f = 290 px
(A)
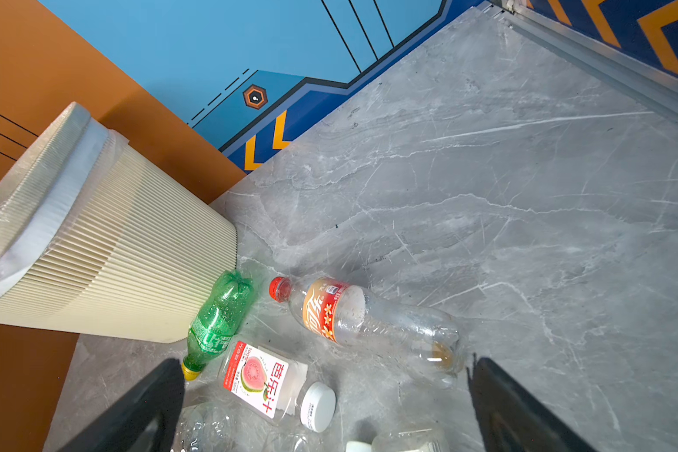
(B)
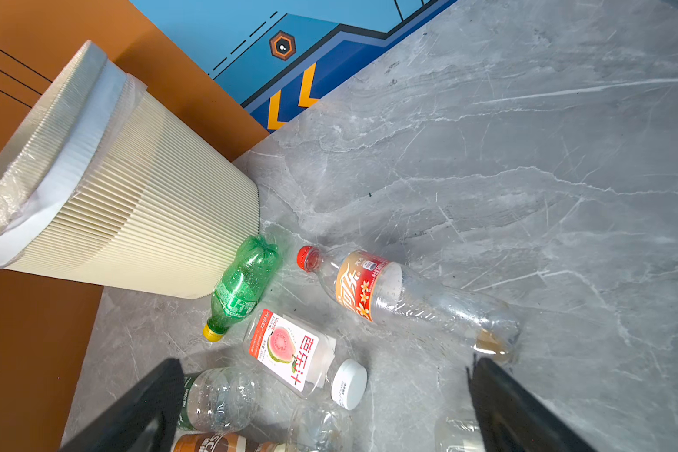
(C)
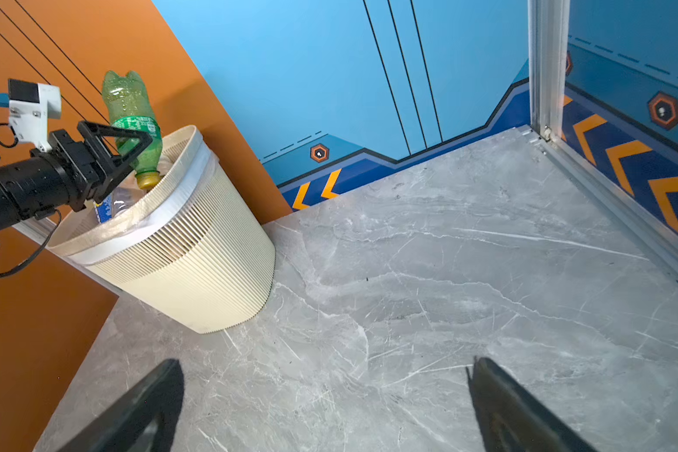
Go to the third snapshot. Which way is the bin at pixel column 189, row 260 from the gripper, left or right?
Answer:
Left
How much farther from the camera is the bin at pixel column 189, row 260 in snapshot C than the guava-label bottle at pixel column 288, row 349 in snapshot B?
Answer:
12.4cm
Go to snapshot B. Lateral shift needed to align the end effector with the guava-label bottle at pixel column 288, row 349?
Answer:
Left by 3.9cm
